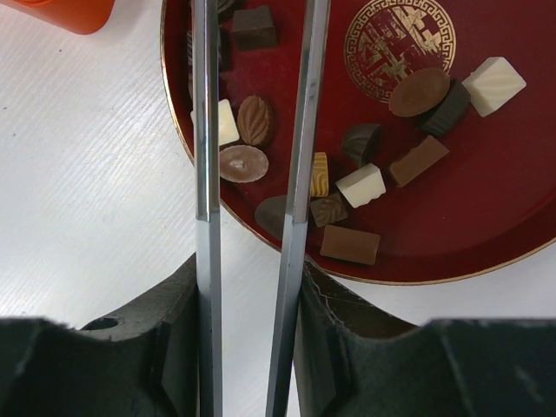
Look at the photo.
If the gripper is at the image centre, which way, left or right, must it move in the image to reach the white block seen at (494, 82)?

Right.

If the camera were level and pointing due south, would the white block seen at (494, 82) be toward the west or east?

West.

